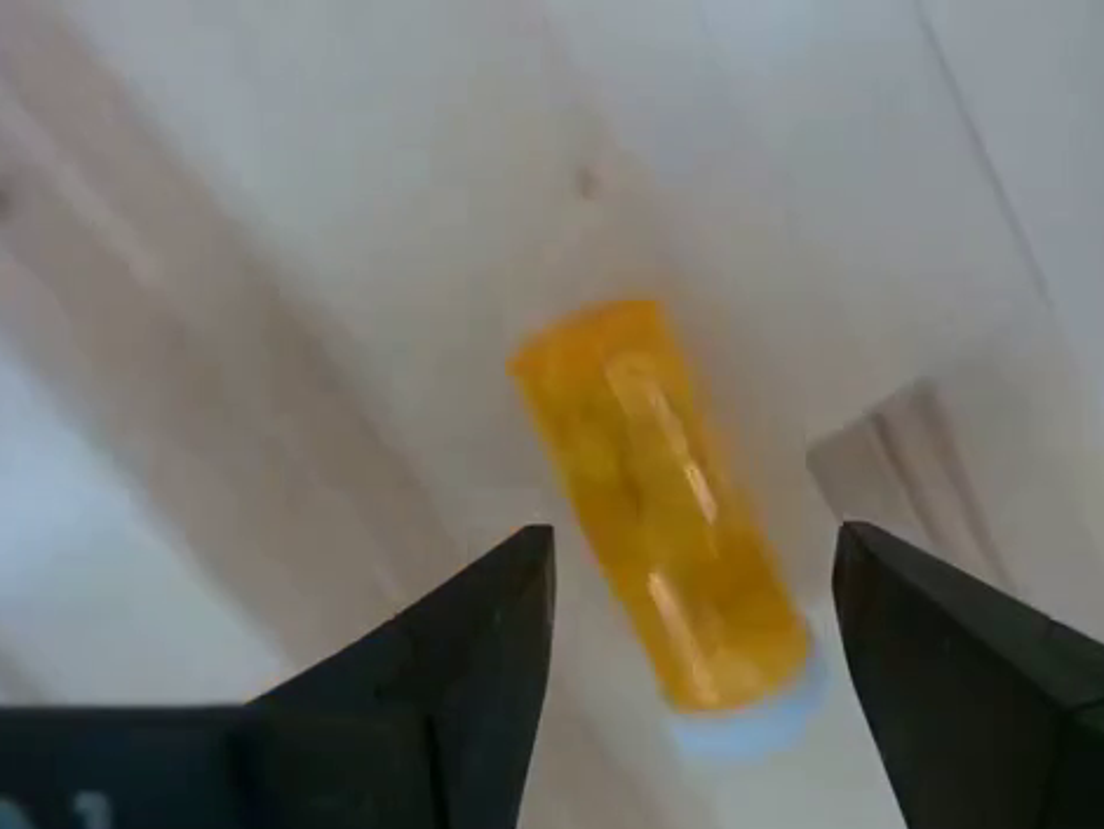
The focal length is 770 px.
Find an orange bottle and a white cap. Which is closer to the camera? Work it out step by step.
Orange bottle: at (600, 372), depth ≈ 10.6 cm
White cap: at (741, 736), depth ≈ 14.0 cm
Compare the depths: 10.6 < 14.0
Answer: orange bottle
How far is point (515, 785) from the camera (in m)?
0.086
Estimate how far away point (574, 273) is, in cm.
11.2
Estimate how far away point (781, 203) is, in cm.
11.0
